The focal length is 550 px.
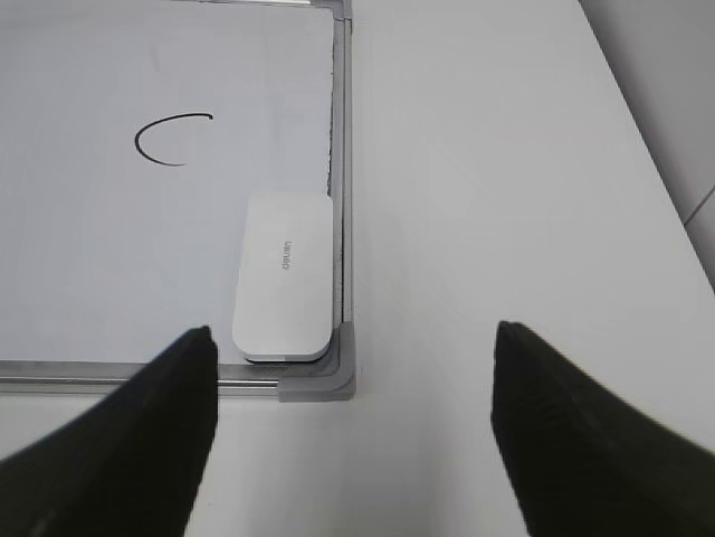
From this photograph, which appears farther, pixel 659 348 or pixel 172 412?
pixel 659 348

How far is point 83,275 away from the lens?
0.372 m

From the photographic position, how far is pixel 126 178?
0.428 meters

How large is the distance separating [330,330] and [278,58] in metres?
0.313

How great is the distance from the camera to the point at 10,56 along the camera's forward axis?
0.511 meters

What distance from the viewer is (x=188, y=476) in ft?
0.331

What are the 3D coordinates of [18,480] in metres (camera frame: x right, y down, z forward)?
(-0.041, 0.028, 0.065)

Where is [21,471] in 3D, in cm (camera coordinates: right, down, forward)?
(-4.1, 2.7, 6.8)

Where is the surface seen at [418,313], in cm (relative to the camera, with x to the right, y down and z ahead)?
(4.0, 4.5, 37.3)

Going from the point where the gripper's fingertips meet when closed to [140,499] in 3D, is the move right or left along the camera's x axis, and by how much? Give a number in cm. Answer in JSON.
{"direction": "left", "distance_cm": 3.0}

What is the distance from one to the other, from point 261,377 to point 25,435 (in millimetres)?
134

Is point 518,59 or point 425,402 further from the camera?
point 518,59

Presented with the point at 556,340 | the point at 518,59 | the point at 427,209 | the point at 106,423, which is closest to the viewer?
the point at 106,423

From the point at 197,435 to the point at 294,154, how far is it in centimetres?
36.7

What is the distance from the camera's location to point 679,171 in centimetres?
46.5

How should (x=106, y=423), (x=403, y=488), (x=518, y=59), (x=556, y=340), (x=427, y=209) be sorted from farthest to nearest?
1. (x=518, y=59)
2. (x=427, y=209)
3. (x=556, y=340)
4. (x=403, y=488)
5. (x=106, y=423)

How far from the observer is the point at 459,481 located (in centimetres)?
30.8

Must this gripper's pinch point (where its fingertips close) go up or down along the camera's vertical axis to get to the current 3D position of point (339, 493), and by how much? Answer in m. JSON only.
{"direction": "down", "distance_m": 0.109}

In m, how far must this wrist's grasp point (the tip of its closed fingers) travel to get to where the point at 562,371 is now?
0.044

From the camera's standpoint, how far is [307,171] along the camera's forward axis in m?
0.442

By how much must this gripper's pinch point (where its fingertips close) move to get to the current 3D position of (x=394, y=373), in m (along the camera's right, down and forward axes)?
(0.023, 0.053, 0.225)

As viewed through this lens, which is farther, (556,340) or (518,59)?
(518,59)

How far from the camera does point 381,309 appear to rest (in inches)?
14.70

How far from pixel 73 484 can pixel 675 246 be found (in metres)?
0.451

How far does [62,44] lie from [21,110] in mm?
96

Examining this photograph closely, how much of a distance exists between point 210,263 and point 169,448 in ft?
0.993

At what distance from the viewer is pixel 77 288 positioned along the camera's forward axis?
366mm
